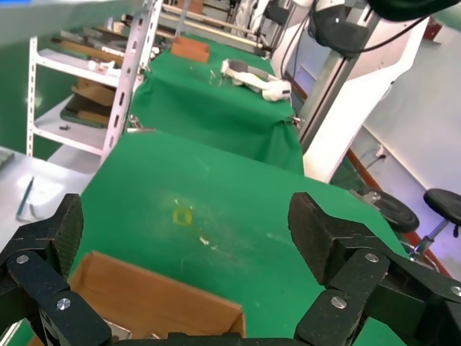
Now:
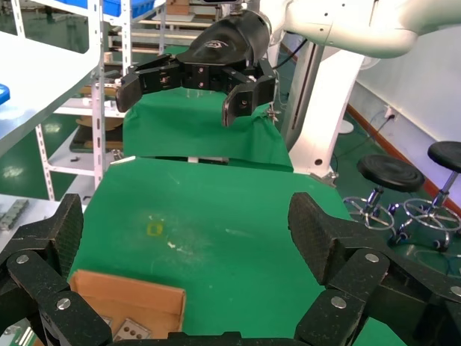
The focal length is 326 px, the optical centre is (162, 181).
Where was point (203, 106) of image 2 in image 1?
[225, 96]
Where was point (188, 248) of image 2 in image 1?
[225, 249]
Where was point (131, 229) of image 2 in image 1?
[153, 210]
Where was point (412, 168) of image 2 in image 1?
[407, 209]
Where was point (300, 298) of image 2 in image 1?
[368, 338]
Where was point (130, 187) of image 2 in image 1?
[151, 161]
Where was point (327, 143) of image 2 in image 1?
[331, 165]
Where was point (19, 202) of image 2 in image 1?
[2, 154]
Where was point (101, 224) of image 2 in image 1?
[115, 197]
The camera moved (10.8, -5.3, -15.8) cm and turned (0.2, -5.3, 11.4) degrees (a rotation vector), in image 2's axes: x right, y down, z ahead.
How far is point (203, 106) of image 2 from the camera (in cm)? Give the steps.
Same point in image 1: (225, 96)
Lens distortion: small
Corrected for the turn = (225, 96) rotated by (-0.2, 5.3, -11.4) degrees = (238, 82)
Disparity in x = 238 - 203 = 35 px
Pixels from centre = 238 - 162 = 76 px
Depth = (focal length * move right - pixels from centre * move ahead) / disparity = (326 * 10.8 - 76 * (-15.8)) / 35 = (3520.8 - (-1200.8)) / 35 = 4721.6 / 35 = 134.9 cm
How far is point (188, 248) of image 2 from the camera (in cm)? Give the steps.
Same point in image 1: (225, 249)
Lens distortion: small
Corrected for the turn = (225, 249) rotated by (-0.2, 5.3, -11.4) degrees = (270, 235)
Disparity in x = 270 - 188 = 82 px
Pixels from centre = 270 - 162 = 108 px
Depth = (focal length * move right - pixels from centre * move ahead) / disparity = (326 * 10.8 - 108 * (-15.8)) / 82 = (3520.8 - (-1706.4)) / 82 = 5227.2 / 82 = 63.7 cm
